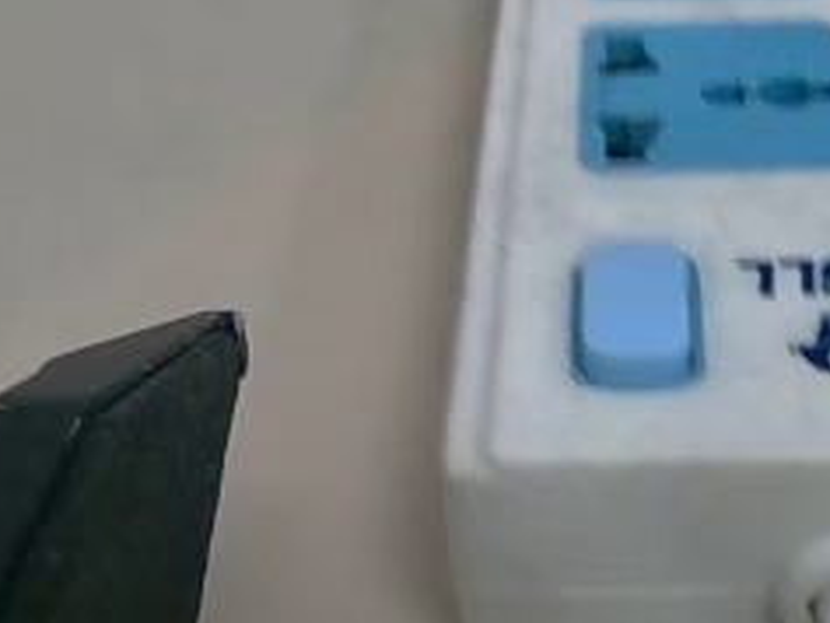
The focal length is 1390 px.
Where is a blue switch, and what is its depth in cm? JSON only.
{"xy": [635, 288], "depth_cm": 13.3}
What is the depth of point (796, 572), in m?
0.130
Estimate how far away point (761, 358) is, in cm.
13.0
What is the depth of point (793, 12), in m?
0.177
